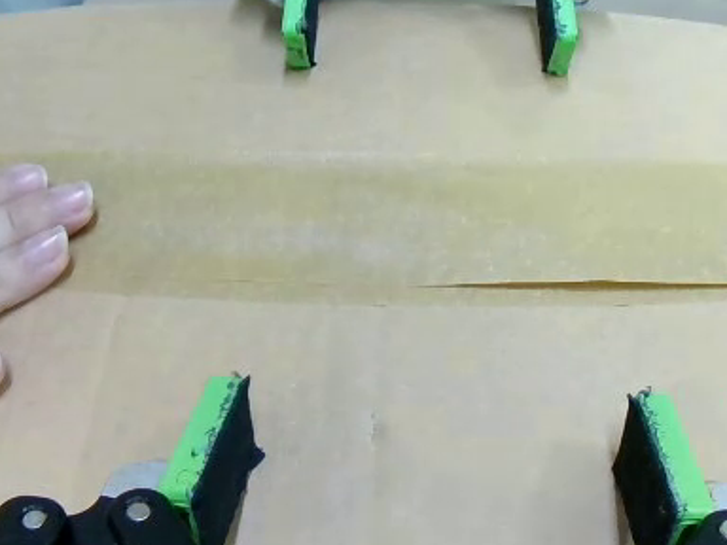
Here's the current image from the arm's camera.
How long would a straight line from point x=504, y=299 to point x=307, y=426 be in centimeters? roughly 5.5 centimetres
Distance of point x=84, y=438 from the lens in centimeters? Approximately 14.3 centimetres.
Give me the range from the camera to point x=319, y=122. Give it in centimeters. 20.7 centimetres or so.
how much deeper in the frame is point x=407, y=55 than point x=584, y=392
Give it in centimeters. 8.4 centimetres more distance.
